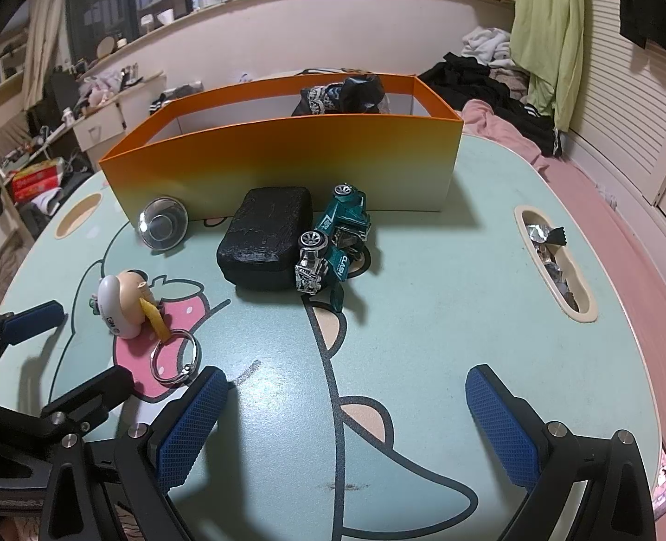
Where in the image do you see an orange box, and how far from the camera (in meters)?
(281, 166), 0.155 meters

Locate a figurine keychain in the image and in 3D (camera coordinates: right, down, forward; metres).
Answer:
[126, 305], at (-0.102, 0.016, 0.113)

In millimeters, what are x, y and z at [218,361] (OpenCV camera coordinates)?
(-53, 41, 119)

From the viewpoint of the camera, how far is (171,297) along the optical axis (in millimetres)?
144

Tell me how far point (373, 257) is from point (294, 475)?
115 mm

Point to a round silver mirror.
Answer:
(163, 224)

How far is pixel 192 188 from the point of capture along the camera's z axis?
0.540 feet

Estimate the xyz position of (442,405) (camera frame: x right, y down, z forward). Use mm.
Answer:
(44, 55, 100)

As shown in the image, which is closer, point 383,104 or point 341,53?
point 383,104

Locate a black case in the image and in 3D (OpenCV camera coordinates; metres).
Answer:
(265, 238), at (-0.031, -0.015, 0.129)

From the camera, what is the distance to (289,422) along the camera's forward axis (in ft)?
0.328

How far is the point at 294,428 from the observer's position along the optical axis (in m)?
0.098

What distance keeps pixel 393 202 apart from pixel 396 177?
1.9cm

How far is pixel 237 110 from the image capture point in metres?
0.234

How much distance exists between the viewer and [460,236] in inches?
6.50

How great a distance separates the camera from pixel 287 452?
9.2 centimetres

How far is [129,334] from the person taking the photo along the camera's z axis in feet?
0.382

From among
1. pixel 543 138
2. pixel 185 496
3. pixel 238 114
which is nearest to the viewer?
pixel 185 496

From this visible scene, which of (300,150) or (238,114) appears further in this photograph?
(238,114)

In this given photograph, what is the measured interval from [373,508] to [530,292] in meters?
0.137

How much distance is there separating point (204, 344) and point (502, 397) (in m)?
0.128

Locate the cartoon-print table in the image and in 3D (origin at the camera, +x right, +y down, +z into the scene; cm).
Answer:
[439,319], at (5.1, 2.3, 12.7)

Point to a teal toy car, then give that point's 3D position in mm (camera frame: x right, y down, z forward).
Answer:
(335,245), at (1, -12, 133)
